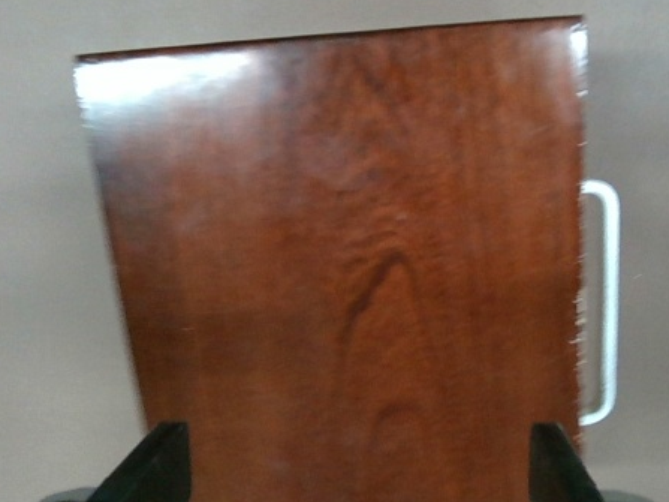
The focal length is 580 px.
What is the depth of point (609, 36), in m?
0.479
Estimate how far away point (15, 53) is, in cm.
50.5
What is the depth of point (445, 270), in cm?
31.3
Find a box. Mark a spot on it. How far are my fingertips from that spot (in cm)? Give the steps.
Where the fingertips would meet: at (358, 452), depth ≈ 16.4 cm
Box: at (362, 301), depth ≈ 31.9 cm
Forward = object depth − fingertip depth = 31.9 − 16.4 = 15.5 cm
Right of the fingertips ≈ -0.7 cm
Down from the fingertips ≈ -2.4 cm
Straight-line distance = √(forward² + right² + down²) = √(15.5² + (-0.7)² + (-2.4)²) = 15.7 cm
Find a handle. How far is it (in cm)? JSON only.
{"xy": [611, 303], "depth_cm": 53.2}
